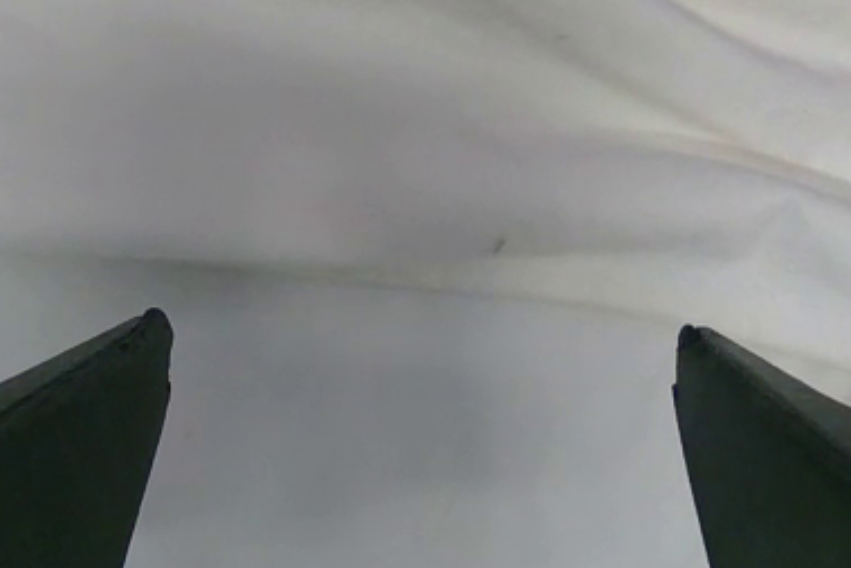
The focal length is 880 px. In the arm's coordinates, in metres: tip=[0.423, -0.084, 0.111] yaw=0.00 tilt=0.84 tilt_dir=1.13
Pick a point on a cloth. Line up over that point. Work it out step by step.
Cloth: at (86, 5)
Where the gripper would land: (282, 256)
Gap right in the image ≈ -0.046 m
Gap up in the image ≈ 0.062 m
Image right, in the arm's axes = (cos(yaw), sin(yaw)) = (cos(0.00), sin(0.00)) = (1.000, 0.000)
Image up, in the arm's axes = (-sin(yaw), cos(yaw)) = (0.000, 1.000)
Move = gap right × image right + gap up × image up = -0.046 × (1.000, 0.000) + 0.062 × (0.000, 1.000) = (-0.046, 0.062) m
Target = tip + move = (0.423, -0.084) + (-0.046, 0.062) = (0.377, -0.022) m
Distance to move = √((-0.046)² + 0.062²) = 0.077 m
Already lined up (within 0.02 m)? 0.077 ≥ 0.02, so no
